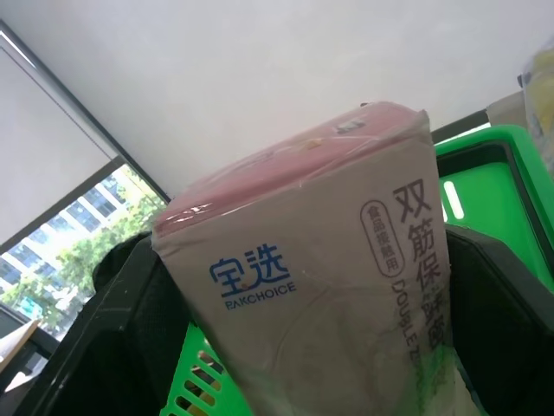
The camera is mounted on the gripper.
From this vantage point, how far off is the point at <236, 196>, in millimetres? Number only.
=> 66
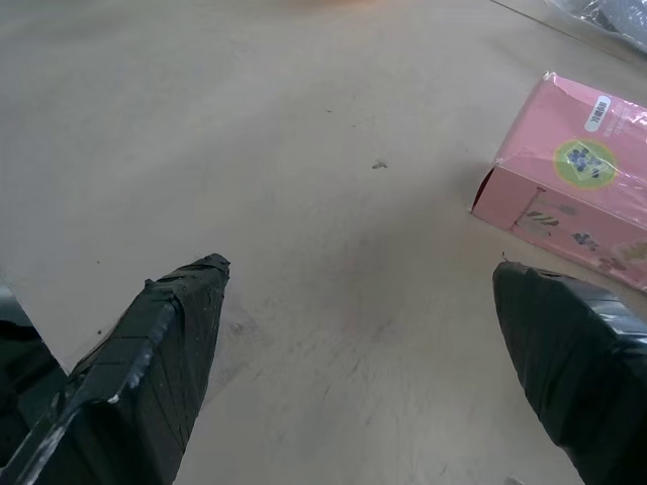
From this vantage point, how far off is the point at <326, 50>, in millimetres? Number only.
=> 280
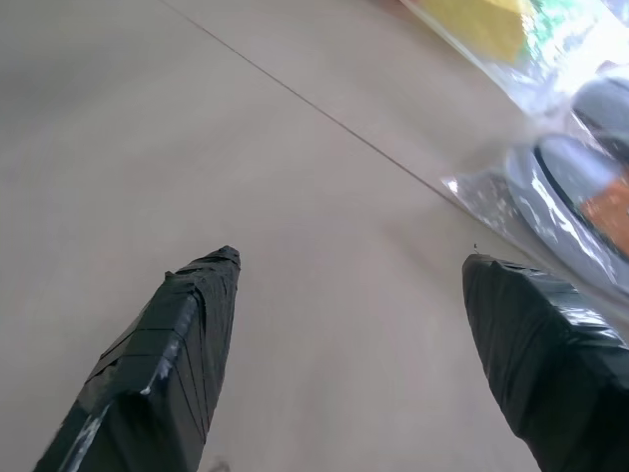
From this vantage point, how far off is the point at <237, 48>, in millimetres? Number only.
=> 328
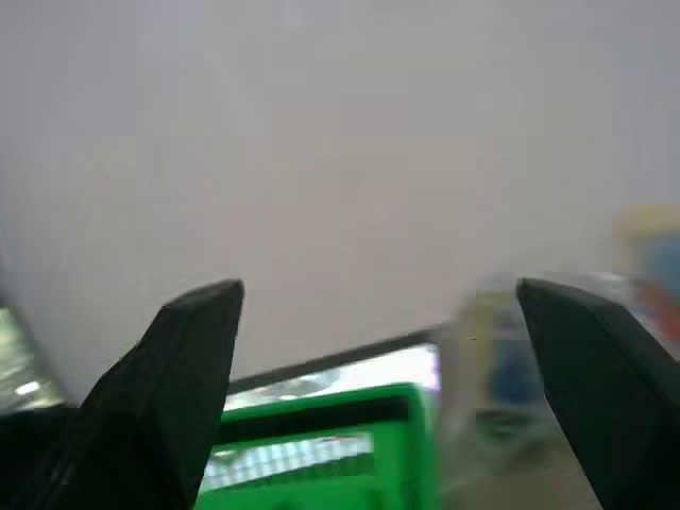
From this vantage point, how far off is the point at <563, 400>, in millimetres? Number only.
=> 85
